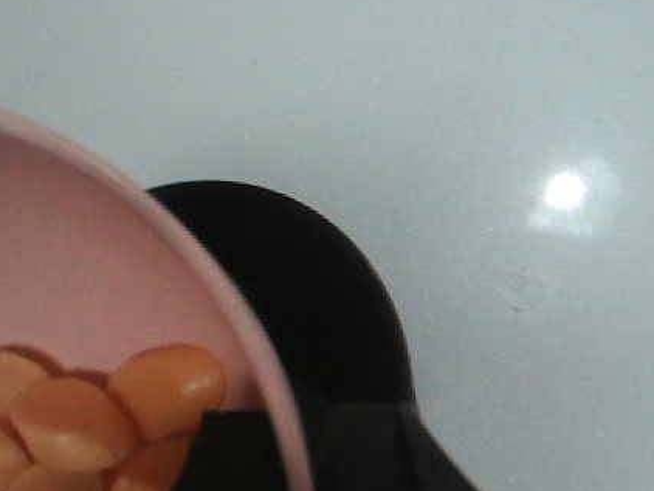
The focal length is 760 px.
Input: Let me know whether point (284,378) is farther from the camera than 0.06 m. Return a boolean.
Output: true
Input: Let me know whether point (598,200) is farther from the camera than 0.2 m. Return a boolean.
Output: true
Input: Let me know whether point (349,288) is farther from the camera than 0.1 m. Return a boolean.
Output: true
Input: Let me know whether point (281,195) is farther from the camera than 0.6 m. Return a boolean.
Output: false
Input: Let me know whether point (564,127) is farther from the camera than 0.22 m. Return a boolean.
Output: true
Input: Let me know whether point (419,312) is farther from the camera than 0.27 m. Return a boolean.
Output: true
Input: Looking at this photo, what's the depth of point (363,230)? Answer in a sentence.
Output: Judging by eye, point (363,230) is 0.363 m from the camera.
Input: Roughly how far is point (564,127) from point (281,195) in the actual scene? Answer in a sentence.
Output: As the crow flies, point (564,127) to point (281,195) is 0.155 m.
